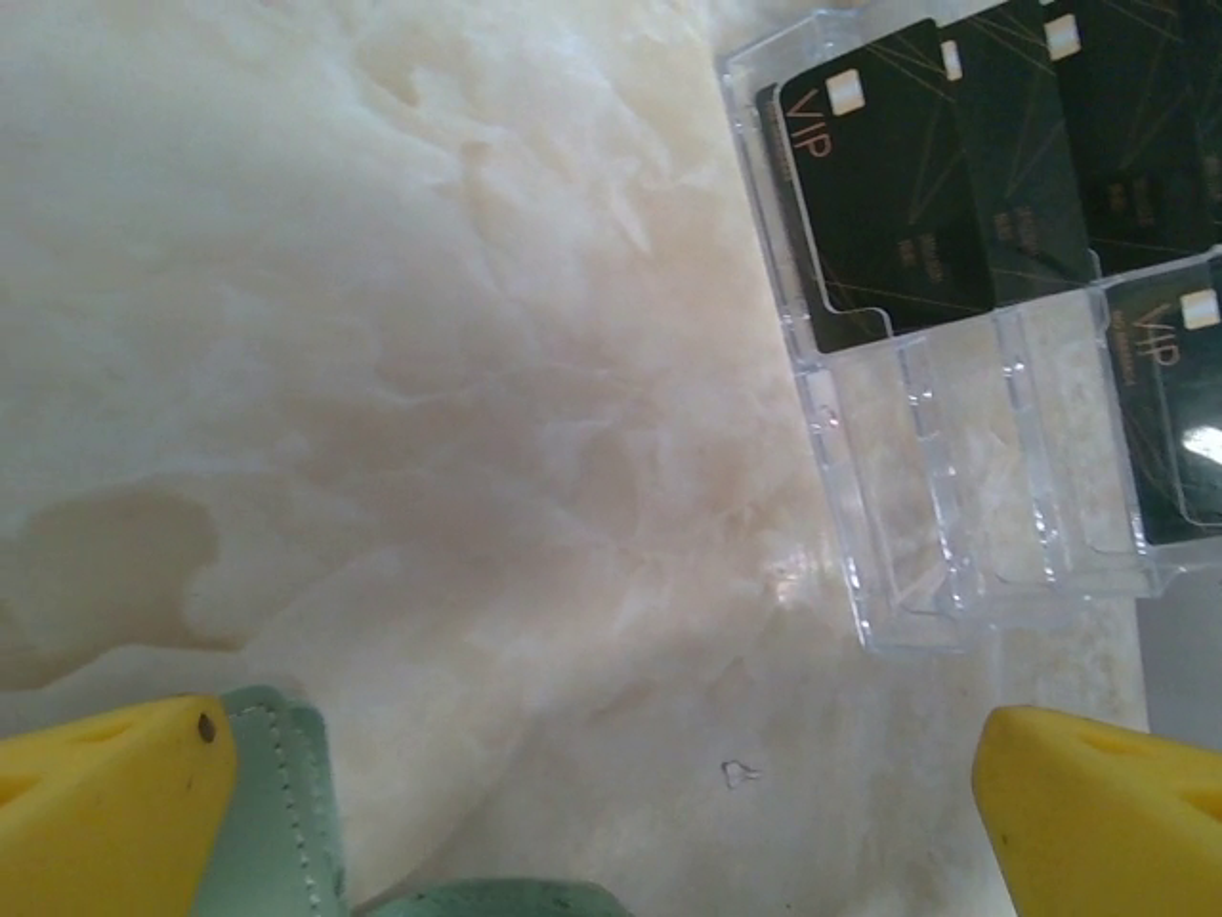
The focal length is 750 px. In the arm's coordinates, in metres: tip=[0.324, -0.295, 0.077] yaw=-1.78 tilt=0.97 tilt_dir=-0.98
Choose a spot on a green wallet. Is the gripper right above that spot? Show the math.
Green wallet: pixel (306, 822)
Going straight down, the gripper lands at: (369, 694)
Gap right in the picture ≈ -0.014 m
Gap up in the picture ≈ -0.018 m
Picture right, in the arm's axes = (cos(yaw), sin(yaw)) = (cos(-1.78), sin(-1.78)) = (-0.208, -0.978)
Picture up, in the arm's axes = (-sin(yaw), cos(yaw)) = (0.978, -0.208)
Move = gap right * picture right + gap up * picture up = -0.014 * (-0.208, -0.978) + (-0.018) * (0.978, -0.208) = (-0.015, 0.017) m
Goal = tip + move = (0.324, -0.295) + (-0.015, 0.017) = (0.309, -0.278) m
Distance to move = sqrt((-0.015)^2 + 0.017^2) = 0.023 m
Lined up (within 0.02 m)? 0.023 >= 0.02, so no
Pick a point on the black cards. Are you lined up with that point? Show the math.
Black cards: pixel (879, 191)
Going straight down, the gripper lands at: (369, 694)
Gap right in the picture ≈ 0.136 m
Gap up in the picture ≈ 0.138 m
Picture right, in the arm's axes = (cos(yaw), sin(yaw)) = (cos(-1.78), sin(-1.78)) = (-0.208, -0.978)
Picture up, in the arm's axes = (-sin(yaw), cos(yaw)) = (0.978, -0.208)
Move = gap right * picture right + gap up * picture up = 0.136 * (-0.208, -0.978) + 0.138 * (0.978, -0.208) = (0.107, -0.162) m
Goal = tip + move = (0.324, -0.295) + (0.107, -0.162) = (0.431, -0.457) m
Distance to move = sqrt(0.107^2 + (-0.162)^2) = 0.194 m
Lined up (within 0.02 m)? 0.194 >= 0.02, so no
